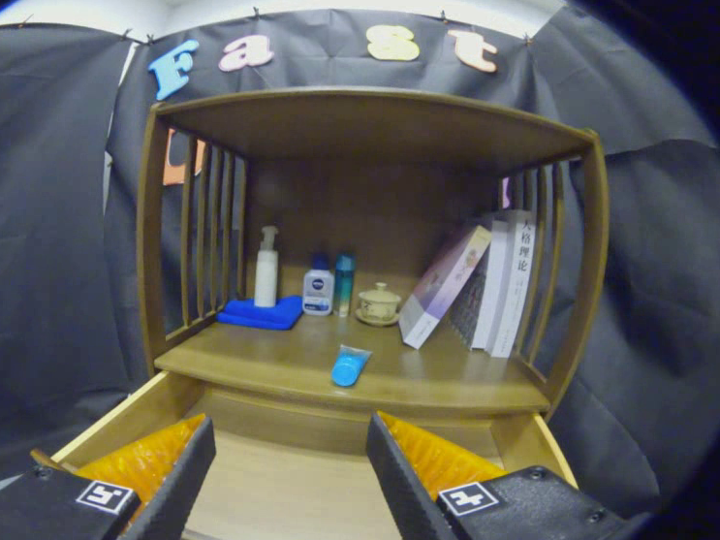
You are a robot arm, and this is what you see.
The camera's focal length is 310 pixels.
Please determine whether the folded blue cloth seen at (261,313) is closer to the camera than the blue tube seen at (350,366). no
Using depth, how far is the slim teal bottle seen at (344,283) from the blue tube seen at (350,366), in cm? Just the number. 29.2
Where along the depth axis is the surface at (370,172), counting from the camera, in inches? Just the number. 24.7
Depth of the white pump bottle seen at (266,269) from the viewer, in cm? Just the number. 59.8
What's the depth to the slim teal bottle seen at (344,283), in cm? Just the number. 61.4
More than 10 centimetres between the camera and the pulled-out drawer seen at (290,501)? yes
